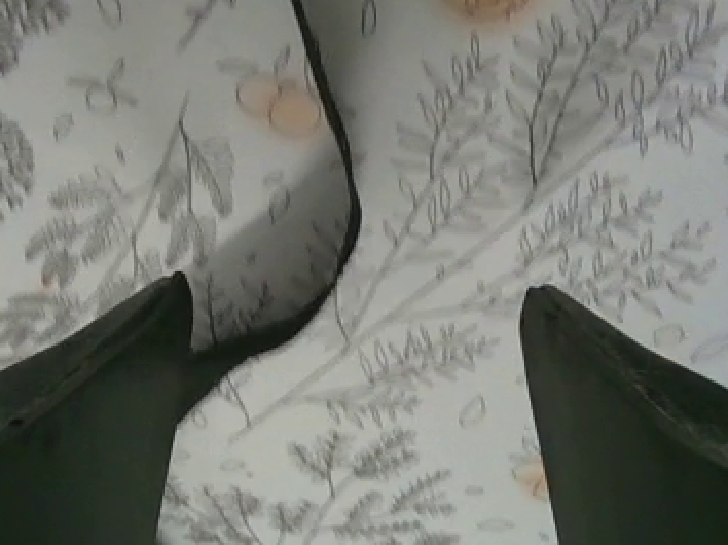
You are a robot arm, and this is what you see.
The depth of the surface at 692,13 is 13.0 centimeters.
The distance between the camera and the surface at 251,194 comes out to 16.2 centimeters.
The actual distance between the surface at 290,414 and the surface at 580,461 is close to 10.9 centimeters.
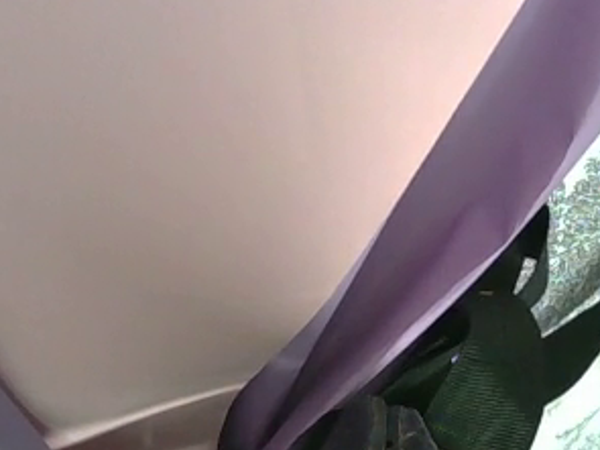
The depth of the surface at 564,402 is 35.1 centimeters.
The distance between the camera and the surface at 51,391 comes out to 16.7 centimeters.
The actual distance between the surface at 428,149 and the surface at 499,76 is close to 2.4 centimeters.
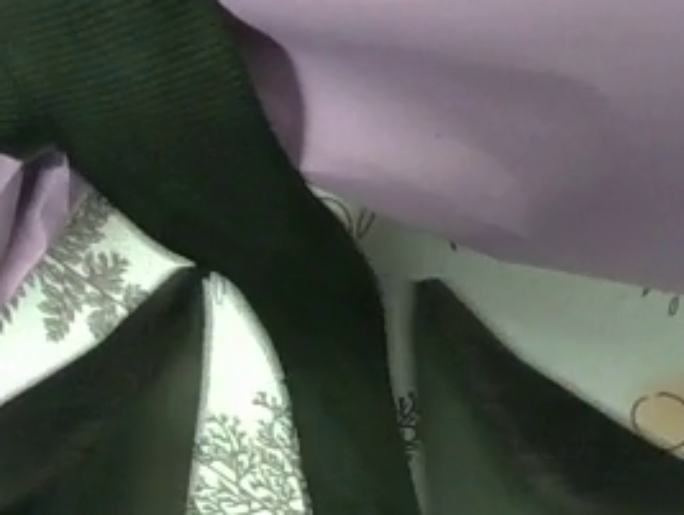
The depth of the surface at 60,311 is 17.2 centimeters.
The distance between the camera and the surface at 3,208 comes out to 12.4 centimeters.
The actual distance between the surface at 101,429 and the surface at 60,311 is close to 9.0 centimeters.
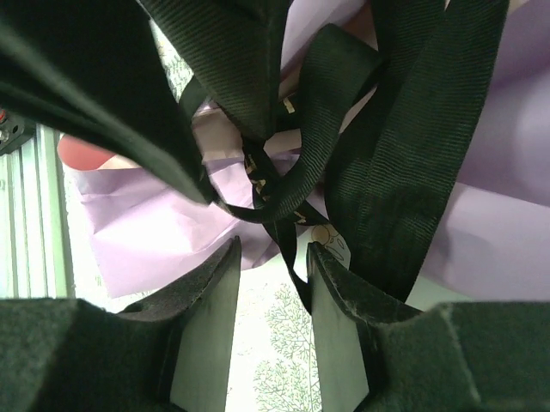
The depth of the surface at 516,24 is 9.9 centimeters.
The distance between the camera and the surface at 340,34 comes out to 11.5 centimeters.
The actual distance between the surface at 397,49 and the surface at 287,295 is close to 12.3 centimeters.
